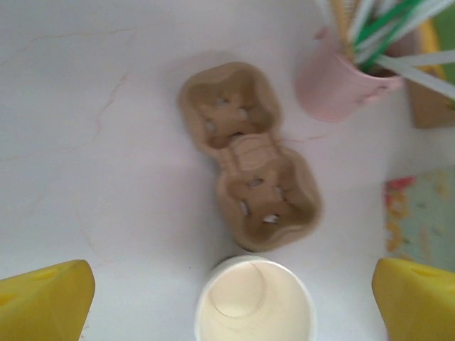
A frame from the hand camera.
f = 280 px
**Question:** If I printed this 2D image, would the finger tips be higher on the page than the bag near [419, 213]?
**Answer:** No.

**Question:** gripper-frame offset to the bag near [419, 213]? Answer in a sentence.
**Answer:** In the gripper's own frame, the offset from the fingertips to the bag near [419, 213] is 20.4 cm right, 10.0 cm down and 18.1 cm forward.

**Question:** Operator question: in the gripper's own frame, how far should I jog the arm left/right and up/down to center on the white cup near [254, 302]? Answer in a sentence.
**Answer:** To line the gripper up with the white cup near [254, 302] in its own frame, it should move 2.7 cm right and 18.7 cm down.

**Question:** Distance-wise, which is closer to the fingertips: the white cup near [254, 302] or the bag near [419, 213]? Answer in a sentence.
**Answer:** The white cup is the nearer one.

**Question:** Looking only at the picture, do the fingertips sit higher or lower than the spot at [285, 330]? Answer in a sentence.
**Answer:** The fingertips are higher in the picture.

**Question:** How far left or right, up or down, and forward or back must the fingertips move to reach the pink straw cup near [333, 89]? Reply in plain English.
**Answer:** 11.2 cm right, 2.0 cm up and 24.3 cm forward in the hand's frame.

